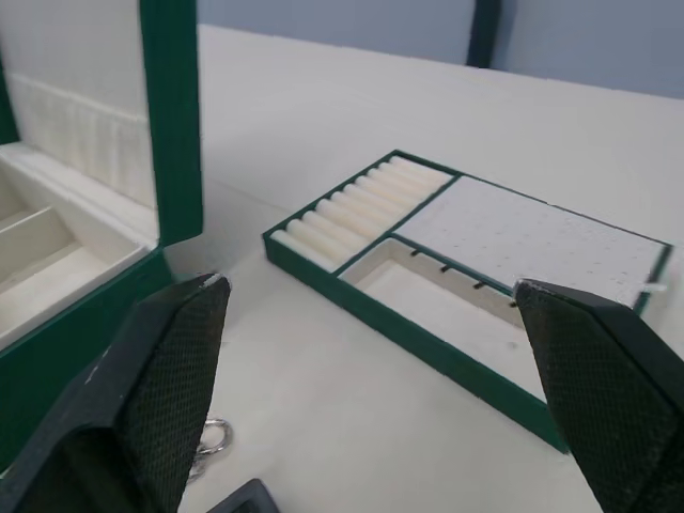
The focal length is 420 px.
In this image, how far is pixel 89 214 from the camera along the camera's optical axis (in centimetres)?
27.3

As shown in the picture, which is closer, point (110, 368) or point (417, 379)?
point (110, 368)

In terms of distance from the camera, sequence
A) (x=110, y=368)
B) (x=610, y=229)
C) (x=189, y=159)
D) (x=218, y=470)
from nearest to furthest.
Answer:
(x=110, y=368)
(x=218, y=470)
(x=189, y=159)
(x=610, y=229)

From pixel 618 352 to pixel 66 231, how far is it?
0.35 m

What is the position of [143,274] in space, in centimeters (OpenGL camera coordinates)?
(-11.1, -1.0, -23.1)

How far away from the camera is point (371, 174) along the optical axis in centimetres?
36.0

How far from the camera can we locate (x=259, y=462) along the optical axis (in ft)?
0.61

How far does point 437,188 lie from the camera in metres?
0.34

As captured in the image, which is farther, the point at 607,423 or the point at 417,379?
the point at 417,379

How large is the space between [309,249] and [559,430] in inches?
8.63

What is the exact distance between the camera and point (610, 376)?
6.9 cm

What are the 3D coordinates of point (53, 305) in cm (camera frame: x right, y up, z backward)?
(-14.0, -2.3, -19.9)

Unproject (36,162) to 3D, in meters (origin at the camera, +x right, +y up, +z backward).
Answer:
(-0.240, 0.074, -0.321)

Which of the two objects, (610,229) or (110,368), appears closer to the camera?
(110,368)

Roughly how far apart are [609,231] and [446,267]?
124 millimetres

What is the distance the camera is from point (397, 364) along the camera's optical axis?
0.736ft

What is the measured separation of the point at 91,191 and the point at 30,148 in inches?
4.35

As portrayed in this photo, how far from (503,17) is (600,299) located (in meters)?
1.01

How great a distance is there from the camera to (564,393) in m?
0.08

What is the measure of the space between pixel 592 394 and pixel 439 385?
0.15 m

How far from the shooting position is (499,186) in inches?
13.39

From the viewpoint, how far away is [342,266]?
27.0 cm

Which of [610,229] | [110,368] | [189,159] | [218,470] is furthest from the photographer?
[610,229]
